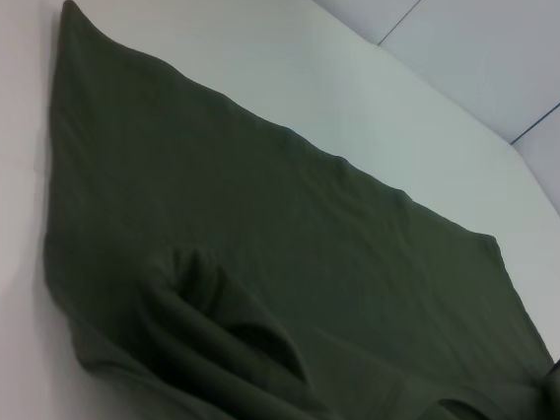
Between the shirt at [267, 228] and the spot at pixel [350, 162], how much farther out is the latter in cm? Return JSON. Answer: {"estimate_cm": 16.8}
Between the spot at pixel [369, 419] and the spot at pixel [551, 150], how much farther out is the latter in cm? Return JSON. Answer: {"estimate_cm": 72.1}
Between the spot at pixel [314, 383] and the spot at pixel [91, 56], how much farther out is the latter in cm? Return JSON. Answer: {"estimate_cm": 6.0}
